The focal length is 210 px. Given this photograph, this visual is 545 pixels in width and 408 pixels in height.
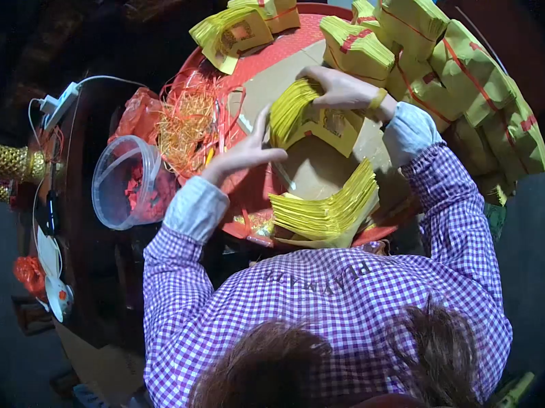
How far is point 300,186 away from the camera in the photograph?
0.436 meters

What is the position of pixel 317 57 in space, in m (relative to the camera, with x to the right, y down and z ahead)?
(0.124, -0.392, 0.452)

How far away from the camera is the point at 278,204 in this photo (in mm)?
317

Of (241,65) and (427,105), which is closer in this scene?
(427,105)

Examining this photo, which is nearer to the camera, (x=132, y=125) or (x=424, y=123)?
(x=424, y=123)

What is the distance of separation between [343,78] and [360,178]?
158 mm

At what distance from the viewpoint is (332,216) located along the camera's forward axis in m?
0.301

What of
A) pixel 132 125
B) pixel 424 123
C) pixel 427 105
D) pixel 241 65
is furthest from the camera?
pixel 241 65

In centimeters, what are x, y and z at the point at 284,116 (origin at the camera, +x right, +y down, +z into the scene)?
(2.1, -14.4, 32.7)

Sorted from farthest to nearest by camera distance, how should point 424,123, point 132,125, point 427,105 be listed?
point 132,125, point 427,105, point 424,123

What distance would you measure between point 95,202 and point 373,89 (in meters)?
0.650

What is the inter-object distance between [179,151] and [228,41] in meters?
0.353

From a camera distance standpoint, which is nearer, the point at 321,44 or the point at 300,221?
the point at 300,221

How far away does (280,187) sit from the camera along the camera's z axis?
44.8 centimetres

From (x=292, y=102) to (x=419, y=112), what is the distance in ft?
0.694

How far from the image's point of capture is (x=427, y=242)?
0.894 feet

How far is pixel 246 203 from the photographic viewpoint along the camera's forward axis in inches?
18.46

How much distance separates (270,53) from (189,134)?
0.325 meters

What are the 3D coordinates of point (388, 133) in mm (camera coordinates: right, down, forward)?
(173, -104, 265)

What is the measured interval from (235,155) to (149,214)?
343 mm

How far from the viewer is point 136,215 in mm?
379

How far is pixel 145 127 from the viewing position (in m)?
0.466

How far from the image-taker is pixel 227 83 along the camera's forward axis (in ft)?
1.636
